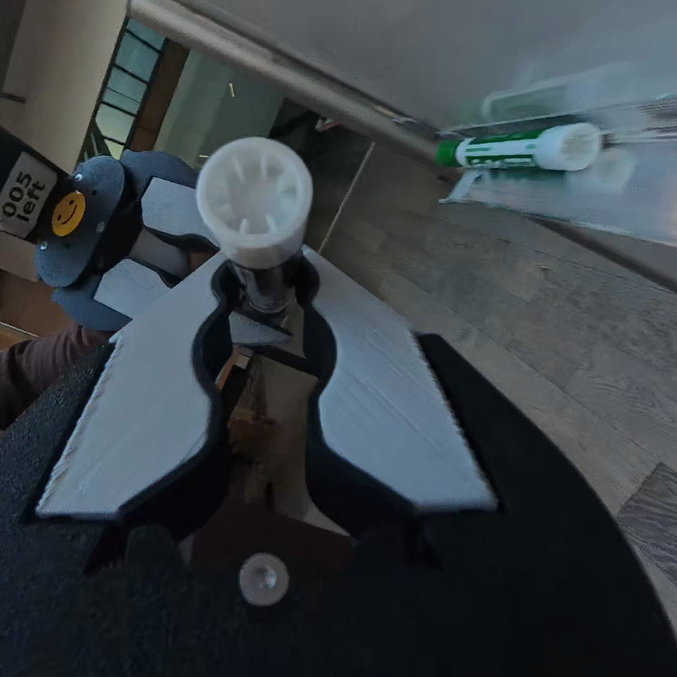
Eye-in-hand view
1. What's the camera depth reading for point (394, 295)? No need to be exact.
around 2.5 m
2. What's the camera depth reading for point (45, 217)? No need to be exact.
around 0.2 m
3. What's the camera depth reading for point (419, 240)? No need to be exact.
around 2.5 m
4. What's the camera depth reading for point (122, 26)? No need to be exact.
around 3.2 m
5. What's the camera depth reading for point (483, 220)? No need to be exact.
around 2.0 m
6. Compute the norm of the vector from point (394, 295) to point (400, 463). No need to be exact.
around 2.5 m
